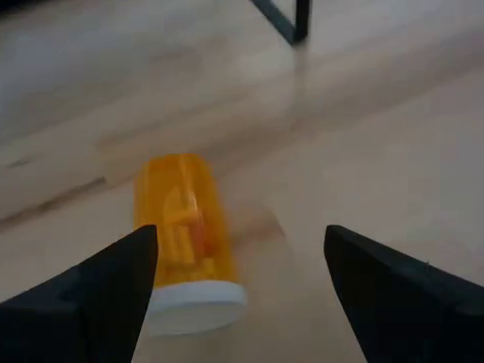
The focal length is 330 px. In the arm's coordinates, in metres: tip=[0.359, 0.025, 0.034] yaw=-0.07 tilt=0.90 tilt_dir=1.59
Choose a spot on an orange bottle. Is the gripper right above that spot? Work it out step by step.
Orange bottle: pixel (185, 242)
Spot straight below the gripper: (249, 277)
Error right in the picture ≈ -0.025 m
Error up in the picture ≈ 0.007 m
Picture right, in the arm's axes = (cos(yaw), sin(yaw)) = (cos(-0.07), sin(-0.07)) = (0.998, -0.070)
Picture up, in the arm's axes = (-sin(yaw), cos(yaw)) = (0.070, 0.998)
Move = error right × picture right + error up × picture up = -0.025 × (0.998, -0.070) + 0.007 × (0.070, 0.998) = (-0.024, 0.009) m
Target = tip + move = (0.359, 0.025) + (-0.024, 0.009) = (0.335, 0.034) m
Distance to move = √((-0.024)² + 0.009²) = 0.026 m
Lined up (within 0.02 m)? 0.026 ≥ 0.02, so no
